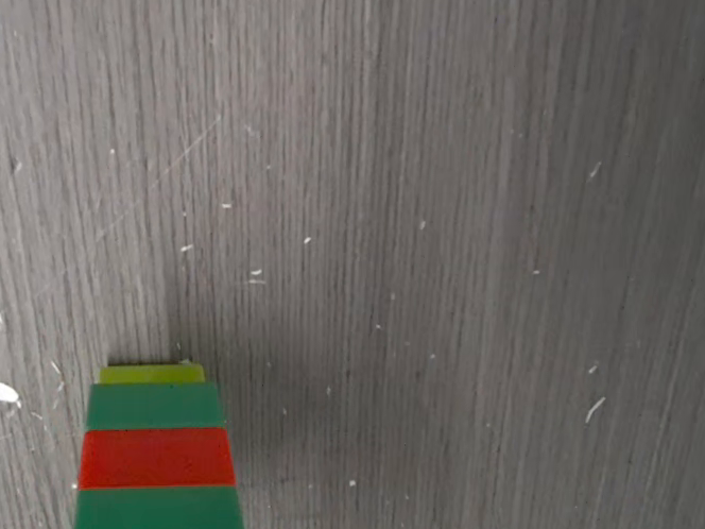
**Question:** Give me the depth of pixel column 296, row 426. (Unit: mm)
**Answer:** 232 mm

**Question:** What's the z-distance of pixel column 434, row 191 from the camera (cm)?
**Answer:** 21.7 cm

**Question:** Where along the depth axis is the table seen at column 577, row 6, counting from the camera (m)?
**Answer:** 0.211 m

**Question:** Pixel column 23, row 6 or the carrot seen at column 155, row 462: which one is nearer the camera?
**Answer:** the carrot seen at column 155, row 462

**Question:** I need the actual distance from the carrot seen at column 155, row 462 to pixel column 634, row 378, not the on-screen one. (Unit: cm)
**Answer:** 17.2 cm

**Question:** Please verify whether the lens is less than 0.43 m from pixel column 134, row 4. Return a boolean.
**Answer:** true

